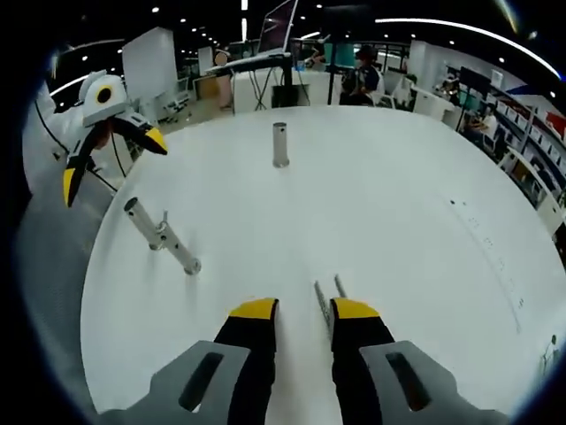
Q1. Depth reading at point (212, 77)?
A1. About 3.288 m.

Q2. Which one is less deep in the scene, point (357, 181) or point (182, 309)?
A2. The nearer one is point (182, 309).

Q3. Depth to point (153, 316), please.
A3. 0.118 m or so.

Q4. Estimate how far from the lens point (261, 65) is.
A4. Point (261, 65) sits about 0.491 m away.

